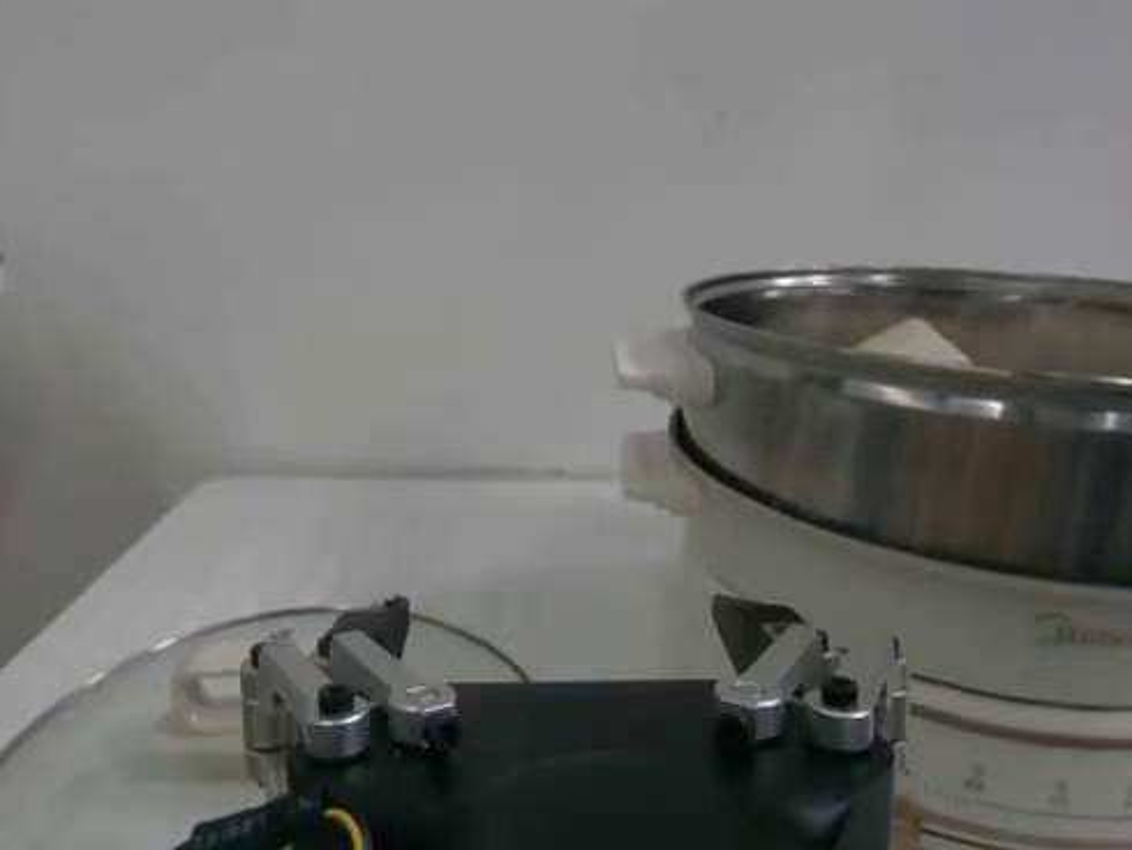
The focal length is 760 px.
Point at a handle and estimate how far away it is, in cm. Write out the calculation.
Position in the image: (664, 368)
Opposite edges: (615, 369), (712, 369)
Size in pixels = 712 − 615 = 97 px
True size ≈ 4.6 cm
Distance = focal length × true size / size in pixels = 760 × 4.6 / 97 = 36.0 cm
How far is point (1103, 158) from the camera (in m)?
0.62
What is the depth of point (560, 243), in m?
0.66
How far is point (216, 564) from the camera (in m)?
0.57
